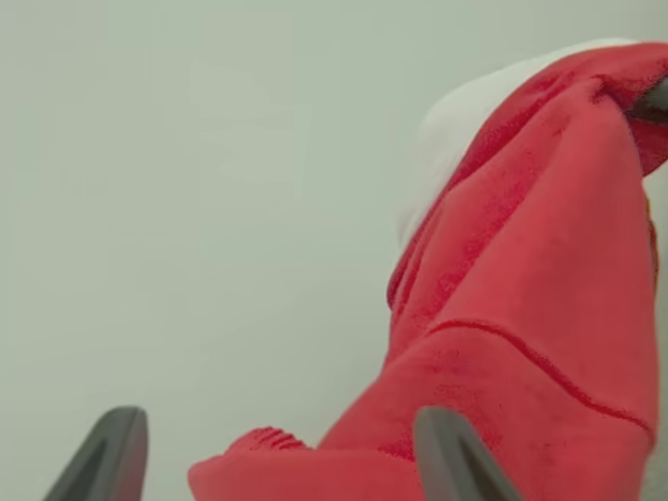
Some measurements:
(1) Not the pixel distance, the real one: how far is the spot at (231,118) from the spot at (42,222)?
Solution: Approx. 174 millimetres.
(2) Is the spot at (231,118) farther from the camera than the spot at (363,170)? Write 1 for yes and 0 for no.
Solution: 0
(3) Farther one, the spot at (250,160) or the spot at (465,57)?
Solution: The spot at (465,57).
(4) distance the spot at (324,86) and the spot at (250,160)
Solution: Approx. 98 millimetres.
(5) Of the spot at (42,222) and the spot at (324,86), is the latter farther from the camera? Write 1 for yes and 0 for no.
Solution: 1
(6) Checking: how far is the spot at (347,333) from my camera right now?
Solution: Approx. 701 millimetres.
(7) What's the length of the vector from the spot at (363,170) to the spot at (347,333)?
Solution: Approx. 159 millimetres.
